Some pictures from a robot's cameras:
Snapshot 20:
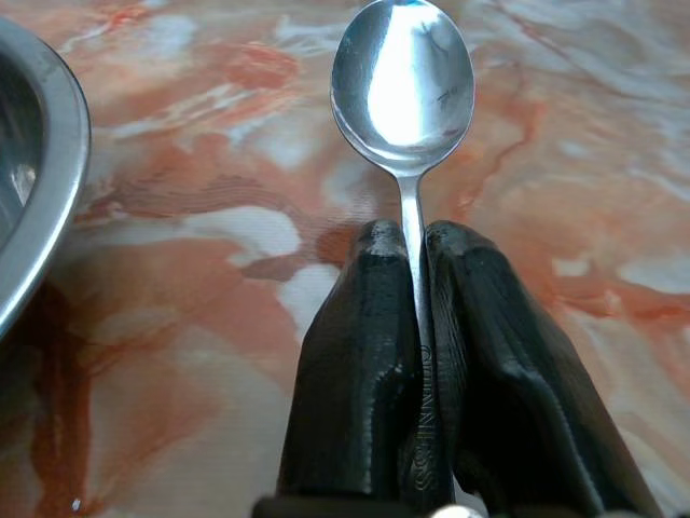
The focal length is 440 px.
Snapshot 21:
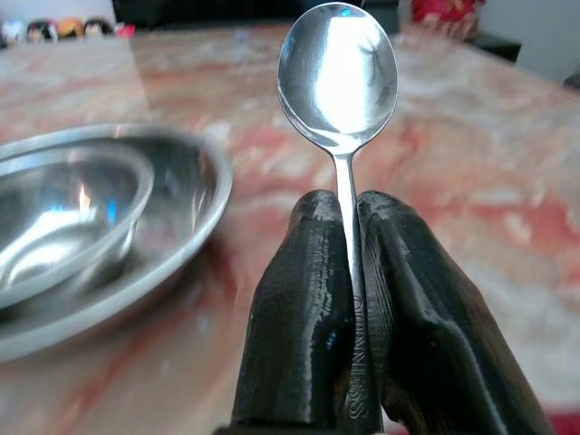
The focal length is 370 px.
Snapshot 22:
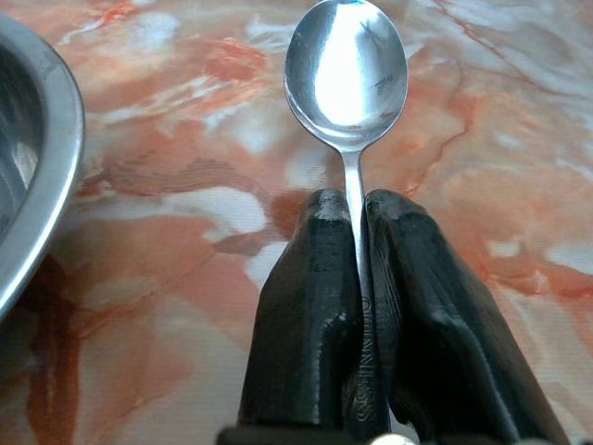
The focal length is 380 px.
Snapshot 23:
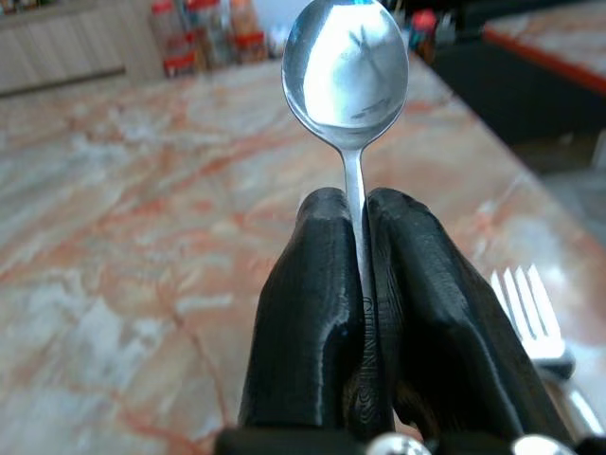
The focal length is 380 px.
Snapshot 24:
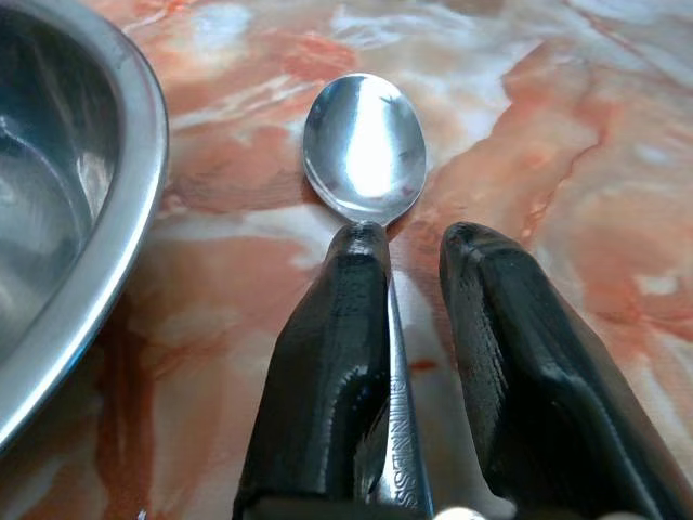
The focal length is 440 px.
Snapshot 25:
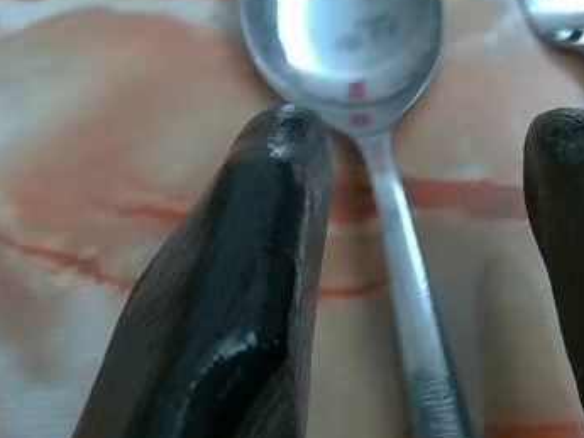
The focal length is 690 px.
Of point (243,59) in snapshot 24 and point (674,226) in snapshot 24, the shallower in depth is point (674,226) in snapshot 24.
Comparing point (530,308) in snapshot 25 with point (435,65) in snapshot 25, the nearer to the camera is point (530,308) in snapshot 25.
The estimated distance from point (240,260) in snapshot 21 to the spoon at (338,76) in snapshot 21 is 104 millimetres.
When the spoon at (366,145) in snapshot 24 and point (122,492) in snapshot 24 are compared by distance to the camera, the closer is point (122,492) in snapshot 24.
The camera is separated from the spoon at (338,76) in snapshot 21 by 123 millimetres.
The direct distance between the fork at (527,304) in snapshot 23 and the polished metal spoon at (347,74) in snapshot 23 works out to 146 millimetres.
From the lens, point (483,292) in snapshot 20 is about 67 millimetres away.
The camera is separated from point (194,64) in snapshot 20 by 193 millimetres.
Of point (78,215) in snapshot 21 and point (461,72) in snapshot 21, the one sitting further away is point (461,72) in snapshot 21.
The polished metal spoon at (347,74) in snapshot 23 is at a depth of 119 millimetres.
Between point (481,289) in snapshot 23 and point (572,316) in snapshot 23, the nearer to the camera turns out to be point (481,289) in snapshot 23.
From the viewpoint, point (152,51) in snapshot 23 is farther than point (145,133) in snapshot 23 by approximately 656 millimetres.
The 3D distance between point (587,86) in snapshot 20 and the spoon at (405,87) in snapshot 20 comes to 147 millimetres.
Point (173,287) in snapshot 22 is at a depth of 110 millimetres.
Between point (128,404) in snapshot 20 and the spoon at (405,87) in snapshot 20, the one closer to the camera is point (128,404) in snapshot 20.
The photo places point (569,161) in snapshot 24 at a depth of 158 millimetres.
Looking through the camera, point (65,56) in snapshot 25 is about 146 millimetres away.
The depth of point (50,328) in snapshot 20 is 109 millimetres.
